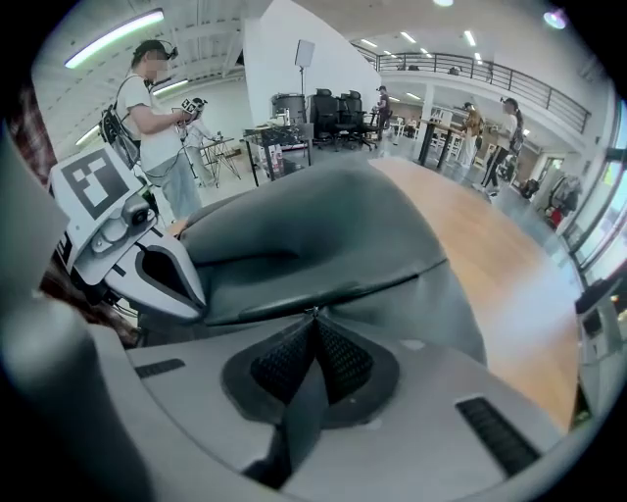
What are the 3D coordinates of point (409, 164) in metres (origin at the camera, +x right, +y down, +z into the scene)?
(0.418, -0.366, 0.555)

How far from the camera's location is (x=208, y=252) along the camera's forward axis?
15.2 centimetres

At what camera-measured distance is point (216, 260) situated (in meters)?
0.156

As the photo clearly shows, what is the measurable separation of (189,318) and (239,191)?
2.504 m

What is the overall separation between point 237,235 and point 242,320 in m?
0.087

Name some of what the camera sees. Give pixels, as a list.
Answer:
- person (158, 118)

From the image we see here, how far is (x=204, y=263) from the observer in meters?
0.157

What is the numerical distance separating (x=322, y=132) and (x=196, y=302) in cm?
347.2

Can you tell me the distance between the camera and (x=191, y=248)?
14.9cm

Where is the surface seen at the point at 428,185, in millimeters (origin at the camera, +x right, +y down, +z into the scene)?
(381, -202, 412)

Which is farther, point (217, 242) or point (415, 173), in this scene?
point (415, 173)

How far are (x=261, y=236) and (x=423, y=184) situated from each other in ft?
1.748

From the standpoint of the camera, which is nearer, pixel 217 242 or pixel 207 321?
pixel 207 321

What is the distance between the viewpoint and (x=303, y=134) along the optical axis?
118.8 centimetres

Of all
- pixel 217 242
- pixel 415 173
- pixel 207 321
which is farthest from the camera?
pixel 415 173

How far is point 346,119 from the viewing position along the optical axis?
2.476 meters

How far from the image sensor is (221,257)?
0.155 m

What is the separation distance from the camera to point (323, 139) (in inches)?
109.93
